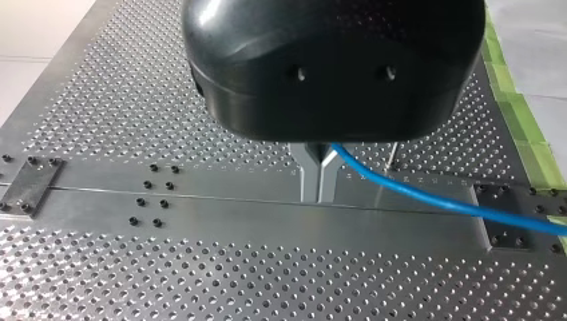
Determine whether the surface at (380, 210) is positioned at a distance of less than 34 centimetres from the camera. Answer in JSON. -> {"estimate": false}
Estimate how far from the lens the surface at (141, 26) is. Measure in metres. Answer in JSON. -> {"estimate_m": 0.817}
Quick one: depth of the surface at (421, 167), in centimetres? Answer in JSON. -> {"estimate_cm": 58.7}
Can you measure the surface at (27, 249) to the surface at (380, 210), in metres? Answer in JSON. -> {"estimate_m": 0.440}
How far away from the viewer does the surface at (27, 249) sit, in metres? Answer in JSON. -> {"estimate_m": 0.489}
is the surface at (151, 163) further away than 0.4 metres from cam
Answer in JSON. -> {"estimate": true}
